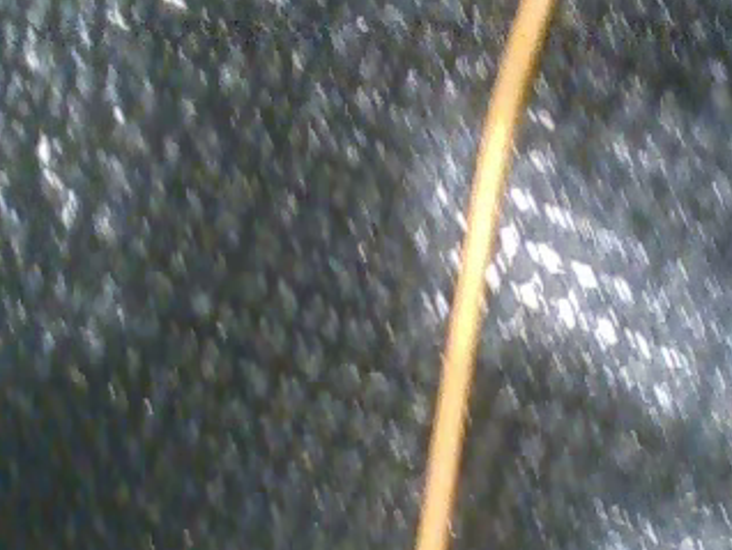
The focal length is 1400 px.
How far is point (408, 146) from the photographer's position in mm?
301

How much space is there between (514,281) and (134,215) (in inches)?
3.25

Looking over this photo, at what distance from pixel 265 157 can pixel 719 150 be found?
97 mm

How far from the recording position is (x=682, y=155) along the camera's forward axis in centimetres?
29.9

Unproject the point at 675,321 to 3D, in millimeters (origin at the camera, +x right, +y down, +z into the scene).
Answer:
(67, 10, 302)

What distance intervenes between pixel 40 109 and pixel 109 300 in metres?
0.042

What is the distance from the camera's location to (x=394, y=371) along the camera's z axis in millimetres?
304

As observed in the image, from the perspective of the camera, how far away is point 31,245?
1.011ft

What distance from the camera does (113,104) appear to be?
304 millimetres

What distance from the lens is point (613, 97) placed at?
299 mm

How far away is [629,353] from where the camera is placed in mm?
302

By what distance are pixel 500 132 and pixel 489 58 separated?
0.016 metres

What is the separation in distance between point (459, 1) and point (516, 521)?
0.112m

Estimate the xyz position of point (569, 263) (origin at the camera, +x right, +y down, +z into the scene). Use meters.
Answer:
(0.044, -0.003, 0.302)

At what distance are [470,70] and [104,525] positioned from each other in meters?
0.127

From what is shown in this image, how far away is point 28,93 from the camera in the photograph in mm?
305

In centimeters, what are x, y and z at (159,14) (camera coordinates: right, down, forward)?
(-4.3, -5.4, 30.3)

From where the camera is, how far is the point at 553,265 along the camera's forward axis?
302 millimetres
